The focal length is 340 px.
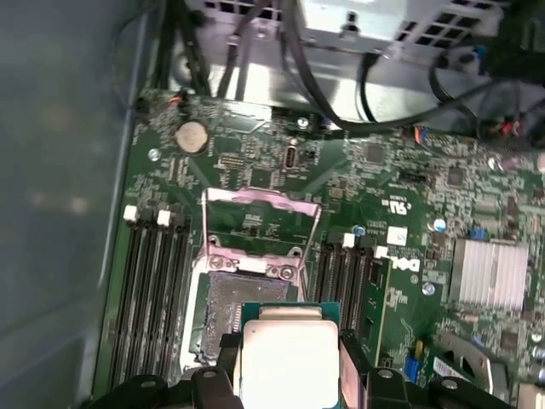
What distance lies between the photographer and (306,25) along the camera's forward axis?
14.8 centimetres

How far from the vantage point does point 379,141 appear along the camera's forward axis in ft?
0.76

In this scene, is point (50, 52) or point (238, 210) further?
point (238, 210)

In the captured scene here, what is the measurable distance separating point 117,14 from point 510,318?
1.025 ft

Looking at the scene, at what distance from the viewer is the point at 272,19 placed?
0.771 ft

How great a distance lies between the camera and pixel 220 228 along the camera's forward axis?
0.22 meters

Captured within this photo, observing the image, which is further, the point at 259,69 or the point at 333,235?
the point at 259,69

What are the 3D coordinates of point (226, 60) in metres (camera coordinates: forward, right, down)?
(0.244, -0.032, -0.107)

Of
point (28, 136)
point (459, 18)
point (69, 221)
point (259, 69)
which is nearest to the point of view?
point (28, 136)

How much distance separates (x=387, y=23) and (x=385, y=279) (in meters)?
0.13

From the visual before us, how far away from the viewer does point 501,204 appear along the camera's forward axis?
23.2 cm

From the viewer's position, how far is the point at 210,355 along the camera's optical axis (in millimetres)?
216

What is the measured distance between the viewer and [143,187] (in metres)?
0.22

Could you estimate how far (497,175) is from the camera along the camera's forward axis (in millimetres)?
233

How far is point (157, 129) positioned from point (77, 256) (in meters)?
0.09

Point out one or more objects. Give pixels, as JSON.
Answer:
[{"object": "cpu cover", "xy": [260, 197]}]

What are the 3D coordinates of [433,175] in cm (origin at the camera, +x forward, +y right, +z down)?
(23.1, 11.1, -2.2)

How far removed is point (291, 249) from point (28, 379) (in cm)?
15.2
